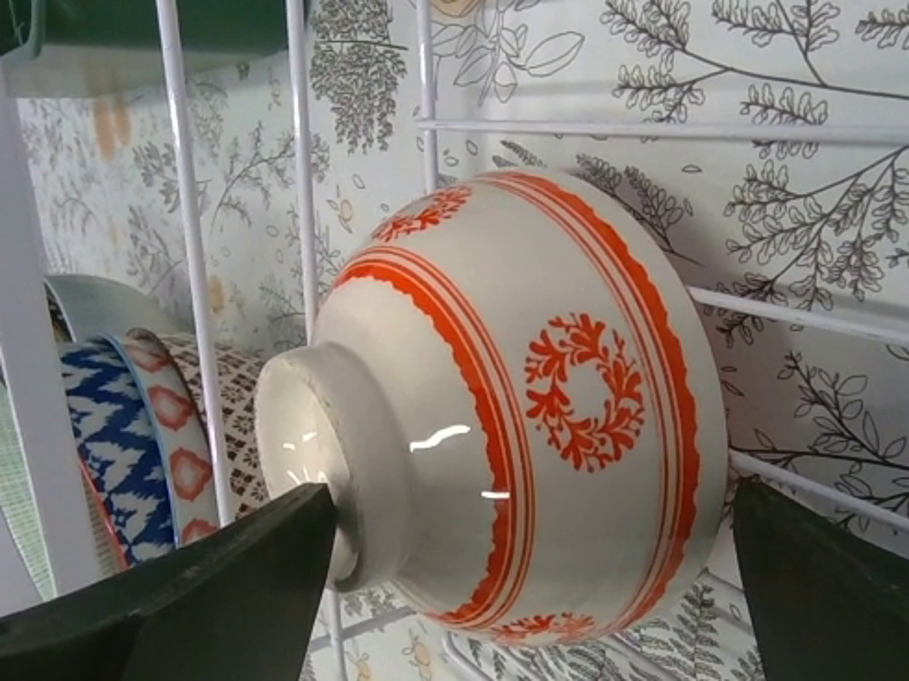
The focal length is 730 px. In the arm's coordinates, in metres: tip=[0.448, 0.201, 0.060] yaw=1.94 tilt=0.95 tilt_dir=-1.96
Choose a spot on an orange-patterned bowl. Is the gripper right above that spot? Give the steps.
Orange-patterned bowl: at (500, 396)
Where the gripper would land: (534, 497)
Offset right in the image ≈ 0.007 m (as if seen from straight overhead; perspective puts the point's pixel left of the landing spot)
Offset up in the image ≈ 0.026 m
Image right, in the arm's axes = (cos(yaw), sin(yaw)) = (cos(1.94), sin(1.94)) = (-0.361, 0.933)
Image up, in the arm's axes = (-sin(yaw), cos(yaw)) = (-0.933, -0.361)
Move = offset right · image right + offset up · image up = 0.007 · (-0.361, 0.933) + 0.026 · (-0.933, -0.361) = (-0.027, -0.003) m
New position = tip + move = (0.448, 0.201) + (-0.027, -0.003) = (0.421, 0.198) m
Distance to move = √((-0.027)² + (-0.003)²) = 0.027 m
Lined up (within 0.02 m)? 0.027 ≥ 0.02, so no
